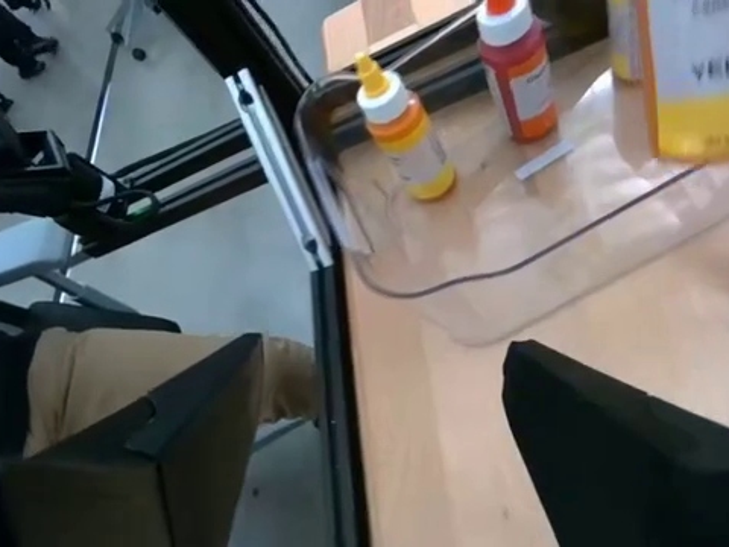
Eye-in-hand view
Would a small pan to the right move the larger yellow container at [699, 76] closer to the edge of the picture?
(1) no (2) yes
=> (1)
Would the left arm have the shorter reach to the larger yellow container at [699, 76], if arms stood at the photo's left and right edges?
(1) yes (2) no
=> (2)
